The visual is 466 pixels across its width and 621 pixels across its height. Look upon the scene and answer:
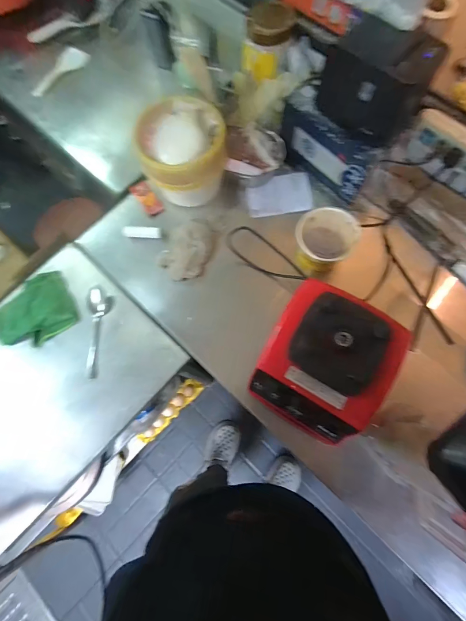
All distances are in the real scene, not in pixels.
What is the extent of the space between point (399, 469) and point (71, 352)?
661mm

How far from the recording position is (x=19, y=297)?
2.300 ft

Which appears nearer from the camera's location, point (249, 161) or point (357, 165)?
point (357, 165)

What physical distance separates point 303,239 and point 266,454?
1.008 meters

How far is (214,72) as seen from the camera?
631mm

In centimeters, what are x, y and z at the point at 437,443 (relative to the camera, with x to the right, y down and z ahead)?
(22.2, 14.5, 35.0)

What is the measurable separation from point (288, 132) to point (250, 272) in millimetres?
318

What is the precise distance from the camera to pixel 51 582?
1.219 metres

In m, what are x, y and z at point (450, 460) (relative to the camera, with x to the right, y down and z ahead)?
(0.227, 0.157, 0.338)

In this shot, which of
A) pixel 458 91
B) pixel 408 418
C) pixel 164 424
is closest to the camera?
pixel 408 418

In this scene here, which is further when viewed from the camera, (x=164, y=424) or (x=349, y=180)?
(x=164, y=424)

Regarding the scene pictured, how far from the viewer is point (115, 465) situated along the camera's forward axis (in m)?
1.126

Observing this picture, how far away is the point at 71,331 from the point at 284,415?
47.3 cm

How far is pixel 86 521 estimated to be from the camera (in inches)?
48.95

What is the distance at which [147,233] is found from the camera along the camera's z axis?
71.3 cm

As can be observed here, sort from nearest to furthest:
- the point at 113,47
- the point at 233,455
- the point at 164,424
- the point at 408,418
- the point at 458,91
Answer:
the point at 408,418 < the point at 458,91 < the point at 113,47 < the point at 164,424 < the point at 233,455

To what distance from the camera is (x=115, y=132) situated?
0.910m

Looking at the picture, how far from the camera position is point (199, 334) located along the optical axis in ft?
2.283

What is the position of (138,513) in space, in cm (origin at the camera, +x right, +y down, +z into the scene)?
(-37.1, 80.0, 127.1)

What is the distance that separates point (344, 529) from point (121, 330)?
1118 millimetres

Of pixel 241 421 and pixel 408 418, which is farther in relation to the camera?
pixel 241 421

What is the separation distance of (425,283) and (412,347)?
0.132 metres

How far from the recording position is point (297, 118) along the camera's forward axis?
68.2 centimetres
